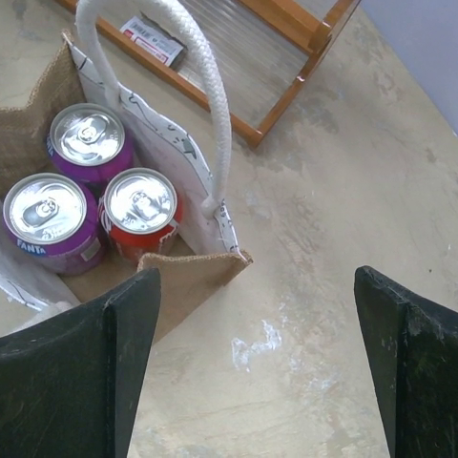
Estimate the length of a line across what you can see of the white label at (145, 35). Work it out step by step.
Physical size ≈ 6.9 cm
Endpoints: (127, 22), (176, 57)
Apparent size = √((176 − 127)² + (57 − 22)²) = 60 px
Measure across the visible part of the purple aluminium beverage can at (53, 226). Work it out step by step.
Physical size ≈ 6.0 cm
Endpoints: (32, 255), (83, 188)
Apparent size = √((83 − 32)² + (255 − 188)²) = 84 px
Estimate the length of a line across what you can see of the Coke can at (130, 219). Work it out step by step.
Physical size ≈ 6.1 cm
Endpoints: (105, 232), (177, 196)
Apparent size = √((177 − 105)² + (232 − 196)²) = 80 px
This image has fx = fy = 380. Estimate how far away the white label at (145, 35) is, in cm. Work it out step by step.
Distance = focal length × physical size / apparent size = 380 × 6.9 / 60 = 43.7 cm
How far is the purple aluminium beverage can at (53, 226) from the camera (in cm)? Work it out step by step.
Distance = focal length × physical size / apparent size = 380 × 6.0 / 84 = 27.1 cm
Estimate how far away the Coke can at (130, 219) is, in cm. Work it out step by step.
Distance = focal length × physical size / apparent size = 380 × 6.1 / 80 = 29.0 cm
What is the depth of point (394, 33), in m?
0.567
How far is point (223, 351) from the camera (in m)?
0.388
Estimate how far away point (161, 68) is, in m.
0.422
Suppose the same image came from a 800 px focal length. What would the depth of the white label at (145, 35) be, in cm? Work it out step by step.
Distance = focal length × physical size / apparent size = 800 × 6.9 / 60 = 92.0 cm
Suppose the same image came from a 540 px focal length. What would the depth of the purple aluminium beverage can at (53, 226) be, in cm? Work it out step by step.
Distance = focal length × physical size / apparent size = 540 × 6.0 / 84 = 38.6 cm
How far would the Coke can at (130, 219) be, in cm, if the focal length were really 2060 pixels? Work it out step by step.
Distance = focal length × physical size / apparent size = 2060 × 6.1 / 80 = 157.1 cm
